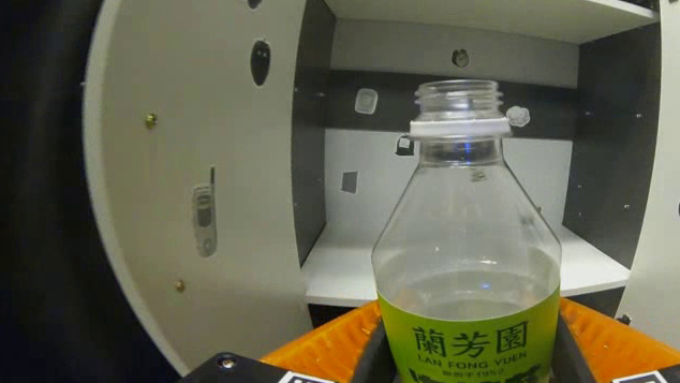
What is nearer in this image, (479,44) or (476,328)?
(476,328)

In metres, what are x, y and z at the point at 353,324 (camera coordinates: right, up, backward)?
(0.001, -0.059, -0.129)

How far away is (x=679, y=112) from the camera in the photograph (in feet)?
0.80

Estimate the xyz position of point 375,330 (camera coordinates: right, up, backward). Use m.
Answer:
(0.009, -0.060, -0.122)

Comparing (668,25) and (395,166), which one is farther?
(395,166)

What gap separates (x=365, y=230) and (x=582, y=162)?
0.44 metres

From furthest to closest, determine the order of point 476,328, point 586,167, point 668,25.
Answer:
point 586,167, point 668,25, point 476,328

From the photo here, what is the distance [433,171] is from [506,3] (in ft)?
1.41

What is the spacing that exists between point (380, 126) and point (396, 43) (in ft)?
0.57

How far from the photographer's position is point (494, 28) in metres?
0.50

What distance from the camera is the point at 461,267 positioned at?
0.09 meters

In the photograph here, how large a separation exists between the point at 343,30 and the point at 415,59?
0.494 ft

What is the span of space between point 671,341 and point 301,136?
1.921 feet

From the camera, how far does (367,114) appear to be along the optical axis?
1.961ft

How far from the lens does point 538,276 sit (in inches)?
3.48

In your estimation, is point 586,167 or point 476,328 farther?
point 586,167

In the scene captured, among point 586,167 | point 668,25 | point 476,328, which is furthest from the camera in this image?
point 586,167

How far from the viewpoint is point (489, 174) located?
0.317 feet

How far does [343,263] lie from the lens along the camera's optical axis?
1.665 ft

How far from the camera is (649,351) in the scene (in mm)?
65

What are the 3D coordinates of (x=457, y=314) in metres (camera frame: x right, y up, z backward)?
(0.030, -0.041, -0.088)

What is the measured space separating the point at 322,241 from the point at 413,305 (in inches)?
19.44

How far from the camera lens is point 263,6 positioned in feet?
0.78
